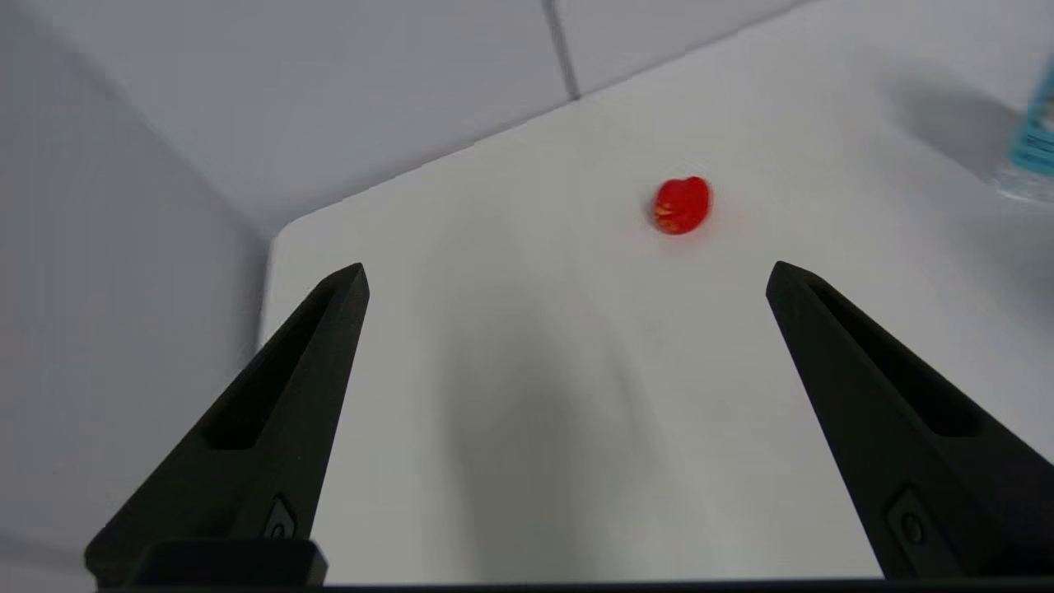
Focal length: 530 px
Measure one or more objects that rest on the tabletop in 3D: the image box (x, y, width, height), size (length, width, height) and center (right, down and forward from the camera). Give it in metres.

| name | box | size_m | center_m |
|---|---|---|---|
| small red object | [654, 176, 57, 59] | [0.044, 0.030, 0.030] | [0.122, -0.068, 0.412] |

